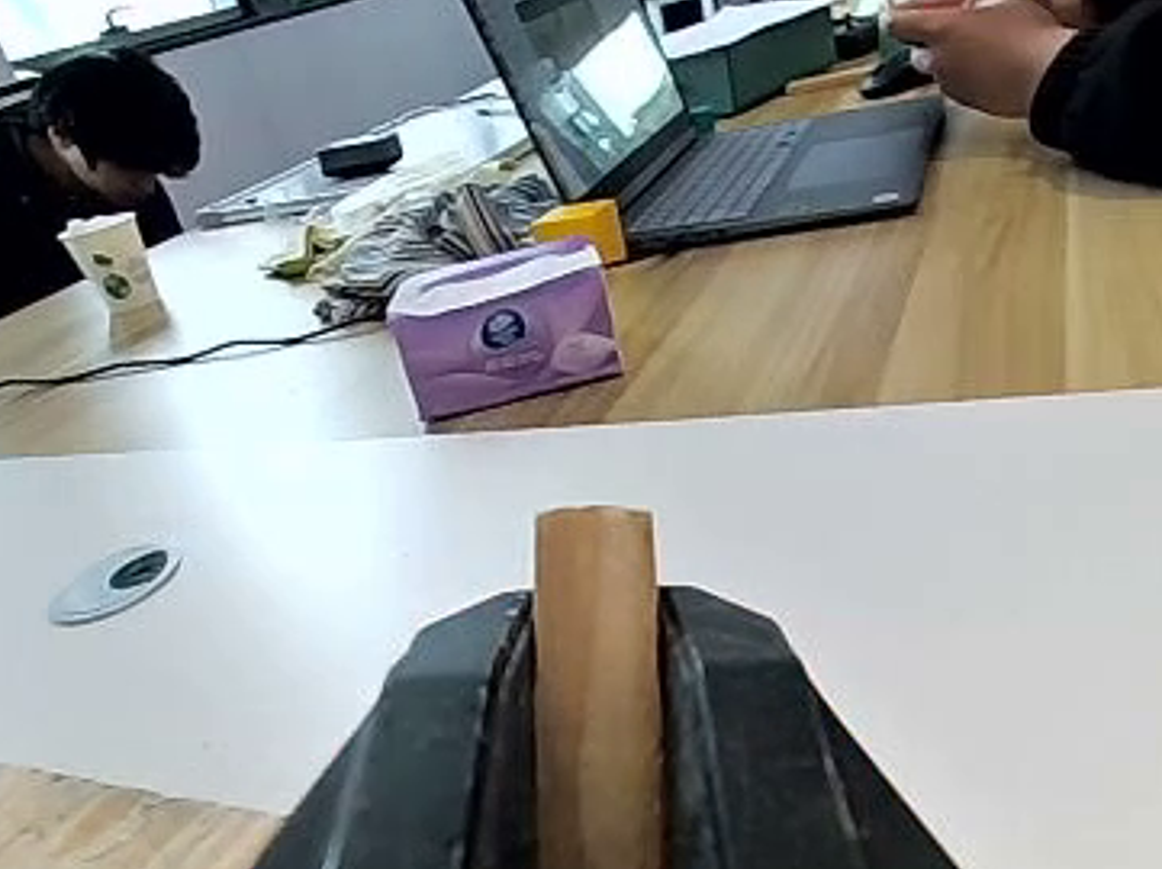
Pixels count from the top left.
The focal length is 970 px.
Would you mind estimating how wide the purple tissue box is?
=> 117 mm
